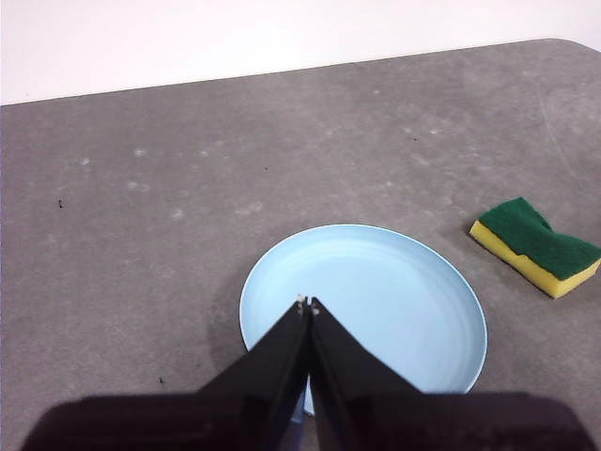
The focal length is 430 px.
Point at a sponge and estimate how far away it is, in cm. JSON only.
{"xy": [554, 260], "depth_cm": 39.3}
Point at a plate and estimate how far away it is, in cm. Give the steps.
Pixel: (401, 300)
Edges: (250, 272), (486, 330)
Apparent span = sqrt((486 - 250)^2 + (330 - 272)^2) = 243 px
Real span ≈ 20.2 cm
Depth = focal length * real span / apparent span = 430 * 20.2 / 243 = 35.7 cm
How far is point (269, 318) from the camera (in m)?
0.36
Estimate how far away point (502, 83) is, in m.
0.78
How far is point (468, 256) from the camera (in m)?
0.44
